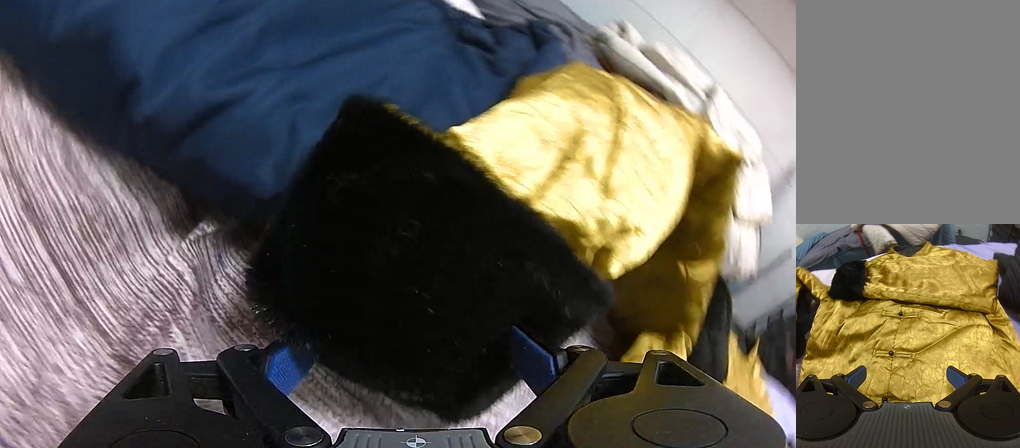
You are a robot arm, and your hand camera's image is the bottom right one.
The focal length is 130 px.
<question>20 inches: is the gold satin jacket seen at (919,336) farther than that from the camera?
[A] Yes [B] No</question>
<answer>B</answer>
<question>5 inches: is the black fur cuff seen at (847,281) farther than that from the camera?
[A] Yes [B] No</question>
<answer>A</answer>
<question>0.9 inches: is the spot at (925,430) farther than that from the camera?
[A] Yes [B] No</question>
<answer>A</answer>
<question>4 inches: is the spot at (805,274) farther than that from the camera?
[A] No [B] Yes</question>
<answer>B</answer>
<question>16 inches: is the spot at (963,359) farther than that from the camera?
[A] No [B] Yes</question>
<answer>A</answer>
